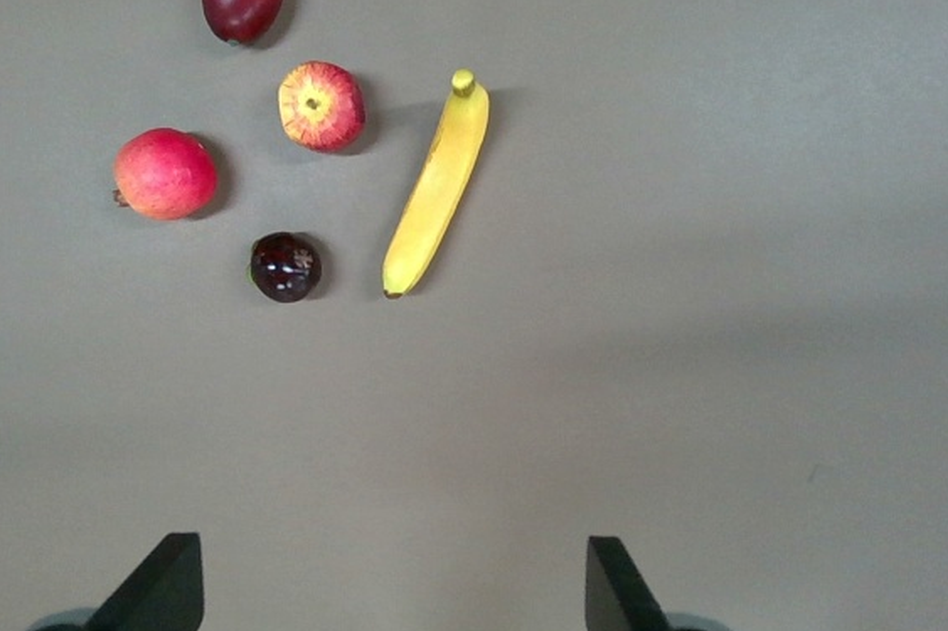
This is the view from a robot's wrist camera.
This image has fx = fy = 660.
If y coordinates were measured upward from the bottom edge of the photo, which of the dark plum or the banana would have the larger y? Answer: the banana
Counting the dark plum and the banana, how many lie further left in the image than the banana: none or one? Answer: one
To touch the banana and then the dark plum, should the gripper travel to the right or left? Answer: left
Starting a slow downward pan at the top of the picture, which would a viewer see before the other: the banana or the dark plum? Answer: the banana
